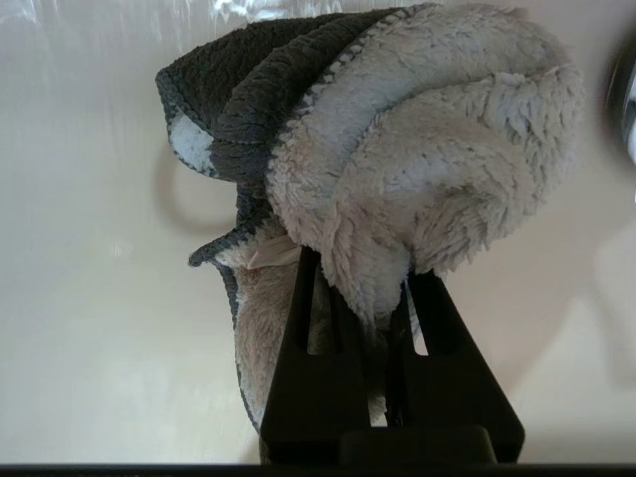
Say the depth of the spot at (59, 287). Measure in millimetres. Approximately 172 mm
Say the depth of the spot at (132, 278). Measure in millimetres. Approximately 181 mm
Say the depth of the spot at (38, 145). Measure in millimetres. Approximately 159 mm
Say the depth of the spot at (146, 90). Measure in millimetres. Approximately 166 mm
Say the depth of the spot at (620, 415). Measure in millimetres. Approximately 199 mm
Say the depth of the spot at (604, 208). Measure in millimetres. Approximately 179 mm
